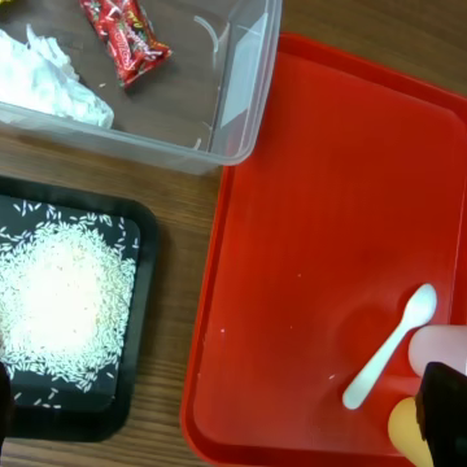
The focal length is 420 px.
<question>In this photo, would you say the black tray at column 104, row 405 is down or up from the red wrapper at column 125, row 36?</question>
<answer>Down.</answer>
<question>Hey, can you tell whether the gripper is left or right of the red wrapper at column 125, row 36 in this picture?</question>
<answer>Right.</answer>
<question>The black tray at column 104, row 405 left or right of gripper?</question>
<answer>Left.</answer>
